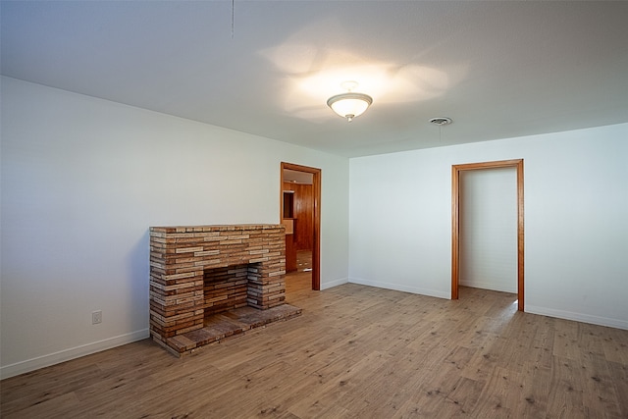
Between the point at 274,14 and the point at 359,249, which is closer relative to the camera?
the point at 274,14

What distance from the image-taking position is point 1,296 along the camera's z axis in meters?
2.48

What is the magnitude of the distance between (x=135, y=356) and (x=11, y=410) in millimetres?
860

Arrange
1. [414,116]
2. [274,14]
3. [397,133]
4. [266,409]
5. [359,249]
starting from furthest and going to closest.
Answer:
[359,249] > [397,133] > [414,116] > [266,409] > [274,14]

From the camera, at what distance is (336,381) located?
2.46 meters

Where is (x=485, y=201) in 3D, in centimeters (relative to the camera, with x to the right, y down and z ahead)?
(308, -14, 572)

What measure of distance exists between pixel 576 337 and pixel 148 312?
4.51 meters

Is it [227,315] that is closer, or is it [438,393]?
[438,393]

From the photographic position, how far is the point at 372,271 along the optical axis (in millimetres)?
5734

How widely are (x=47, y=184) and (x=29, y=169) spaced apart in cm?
17

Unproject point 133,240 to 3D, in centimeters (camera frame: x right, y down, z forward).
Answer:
(-181, 32, 319)

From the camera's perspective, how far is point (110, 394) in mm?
2266

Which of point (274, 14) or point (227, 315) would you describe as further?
point (227, 315)

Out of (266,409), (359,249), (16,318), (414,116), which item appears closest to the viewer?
(266,409)

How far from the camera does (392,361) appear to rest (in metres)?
2.79

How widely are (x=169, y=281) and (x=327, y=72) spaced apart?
2334mm

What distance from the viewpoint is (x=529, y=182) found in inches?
166

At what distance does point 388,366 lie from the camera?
2.71 m

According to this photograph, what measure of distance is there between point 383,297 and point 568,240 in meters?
2.50

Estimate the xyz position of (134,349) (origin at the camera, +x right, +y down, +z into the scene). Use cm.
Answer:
(-169, 132, 300)

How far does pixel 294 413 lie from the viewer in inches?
80.9

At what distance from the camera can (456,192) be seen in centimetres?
484

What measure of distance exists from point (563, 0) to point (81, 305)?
406 cm
